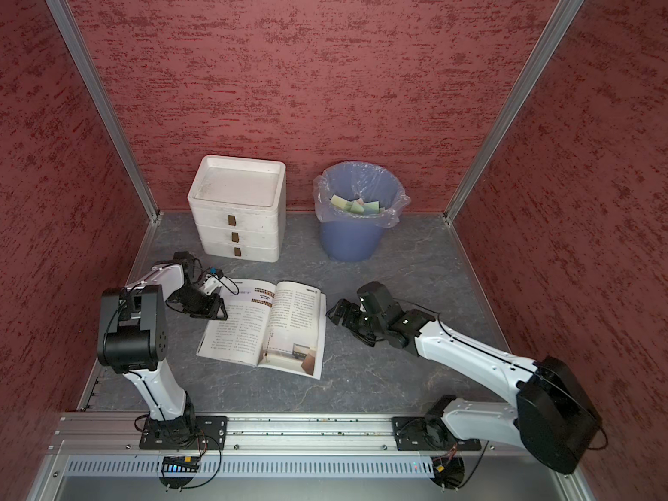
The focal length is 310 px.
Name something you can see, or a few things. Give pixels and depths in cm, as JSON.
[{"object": "clear bin liner bag", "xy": [345, 180], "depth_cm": 100.6}, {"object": "aluminium front rail", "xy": [255, 436], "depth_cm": 76.7}, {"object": "white three-drawer box", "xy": [238, 206], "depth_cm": 90.7}]
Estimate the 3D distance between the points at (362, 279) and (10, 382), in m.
0.924
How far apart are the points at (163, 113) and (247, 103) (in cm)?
26.5
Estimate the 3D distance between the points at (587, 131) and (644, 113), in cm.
11.1
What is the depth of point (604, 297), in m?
0.664
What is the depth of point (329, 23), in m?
0.764
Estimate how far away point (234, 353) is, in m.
0.860
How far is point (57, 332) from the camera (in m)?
0.754
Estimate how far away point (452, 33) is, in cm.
78.6
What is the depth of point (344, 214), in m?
0.855
